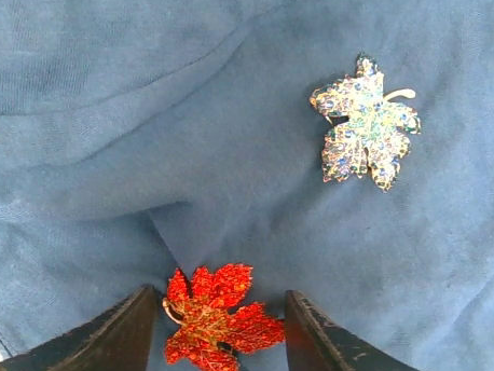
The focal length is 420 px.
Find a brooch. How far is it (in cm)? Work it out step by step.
Position in the image: (364, 143)
Opposite edges: (356, 63), (378, 187)
Size in the image = √((378 − 356)² + (187 − 63)²) = 126 px
True size ≈ 4.1 cm
Distance = focal length × true size ÷ size in the image = 420 × 4.1 ÷ 126 = 13.7 cm
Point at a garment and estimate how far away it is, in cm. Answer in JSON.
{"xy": [105, 138], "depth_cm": 13.1}
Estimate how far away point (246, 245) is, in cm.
14.6
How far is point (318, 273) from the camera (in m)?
0.154
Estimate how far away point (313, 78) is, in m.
0.134
